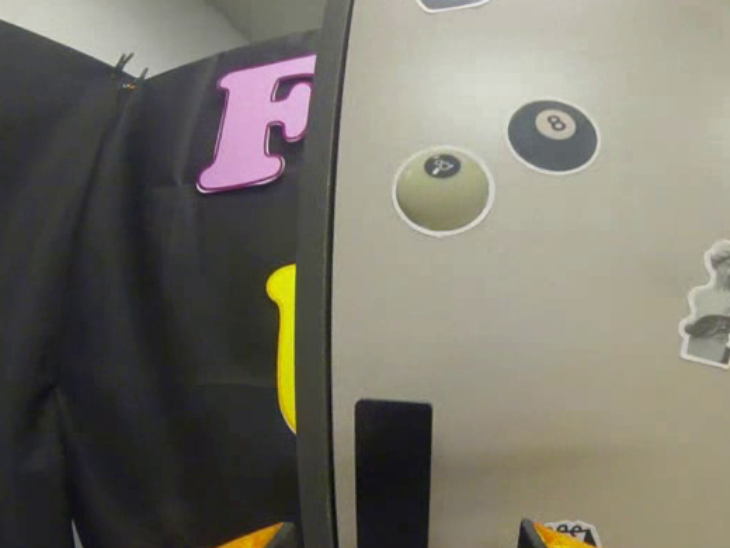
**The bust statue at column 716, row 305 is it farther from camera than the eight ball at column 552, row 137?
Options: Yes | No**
No

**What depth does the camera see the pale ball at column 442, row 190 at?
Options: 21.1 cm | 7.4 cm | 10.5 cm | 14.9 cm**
21.1 cm

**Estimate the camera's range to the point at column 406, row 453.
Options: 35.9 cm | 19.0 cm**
19.0 cm

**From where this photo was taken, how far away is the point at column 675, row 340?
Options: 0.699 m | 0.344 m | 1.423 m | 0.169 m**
0.169 m

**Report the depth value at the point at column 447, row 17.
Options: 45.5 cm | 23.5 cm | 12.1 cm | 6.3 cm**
23.5 cm

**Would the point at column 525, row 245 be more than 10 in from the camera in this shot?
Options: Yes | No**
No

